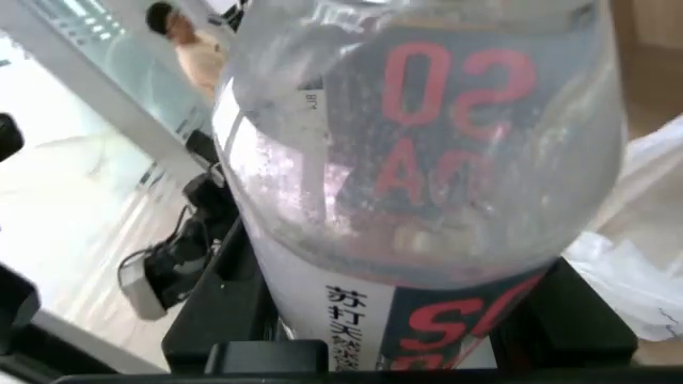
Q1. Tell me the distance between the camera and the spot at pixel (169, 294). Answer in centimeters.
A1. 66.0

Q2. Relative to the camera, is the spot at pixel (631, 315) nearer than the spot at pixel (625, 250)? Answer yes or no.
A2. yes

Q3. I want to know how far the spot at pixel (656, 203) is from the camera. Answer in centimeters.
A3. 51.4

